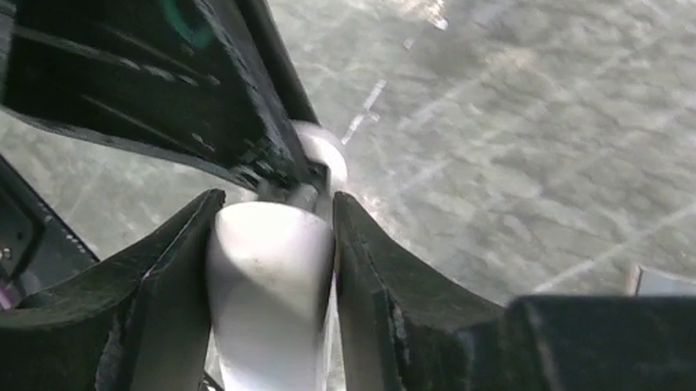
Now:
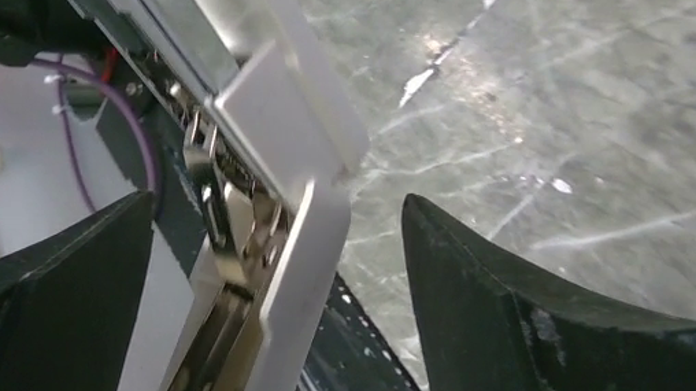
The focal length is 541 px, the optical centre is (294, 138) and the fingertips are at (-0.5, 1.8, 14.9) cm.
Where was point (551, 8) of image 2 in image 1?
[391, 145]
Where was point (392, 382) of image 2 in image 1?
out of view
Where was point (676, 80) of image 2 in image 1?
[492, 193]
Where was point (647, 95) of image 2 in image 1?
[475, 207]
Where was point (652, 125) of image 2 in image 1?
[484, 231]
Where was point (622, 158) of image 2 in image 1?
[468, 260]
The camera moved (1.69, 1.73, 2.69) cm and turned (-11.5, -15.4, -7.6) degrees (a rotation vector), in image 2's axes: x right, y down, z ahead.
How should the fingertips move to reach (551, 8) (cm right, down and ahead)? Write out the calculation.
In image 1: (391, 145)
Lens distortion: small
Corrected for the turn = (391, 145) rotated by (11.5, 15.4, 7.6) degrees = (561, 55)
Parallax in y = 55 - 8 = 47 px
Pixels from centre = 55 - 138 = -83 px
Depth = (focal length · move down - pixels from centre · move ahead) / parallax = (541 · 1.73 - (-83) · 2.69) / 47 = (935.93 - (-223.27)) / 47 = 1159.2 / 47 = 24.7 cm
Right of the camera = (x - centre x) · depth / focal length = (551 - 294) · 24.7 / 541 = 11.7 cm
Down from the camera = (y - centre y) · depth / focal length = (8 - 138) · 24.7 / 541 = -5.9 cm
From the fingertips = (right, down, depth) - fingertips = (11.7, -5.9, 24.7) - (-0.5, 1.8, 14.9) = (12.2, -7.7, 9.8) cm
If I closed now, would that point be between the fingertips? no
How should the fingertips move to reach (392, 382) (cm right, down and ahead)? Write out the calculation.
In image 1: out of view, so can't triangulate
Depth ≈ 30.4 cm
Right of the camera = (x - centre x) · depth / focal length = (392 - 294) · 30.4 / 541 = 5.5 cm
Down from the camera = (y - centre y) · depth / focal length = (382 - 138) · 30.4 / 541 = 13.7 cm
From the fingertips = (right, down, depth) - fingertips = (5.5, 13.7, 30.4) - (-0.5, 1.8, 14.9) = (6.0, 11.9, 15.5) cm
If I closed now, would that point be between the fingertips? no
